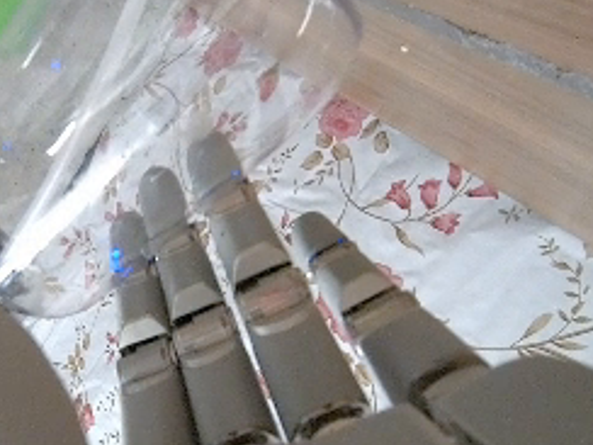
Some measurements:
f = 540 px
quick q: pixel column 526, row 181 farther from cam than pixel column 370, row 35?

yes

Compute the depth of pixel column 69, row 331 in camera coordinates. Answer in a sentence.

Pixel column 69, row 331 sits about 789 mm away.

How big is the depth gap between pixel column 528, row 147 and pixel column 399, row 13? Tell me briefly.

Estimated 56 mm.

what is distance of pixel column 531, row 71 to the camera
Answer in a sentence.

Its depth is about 291 mm.

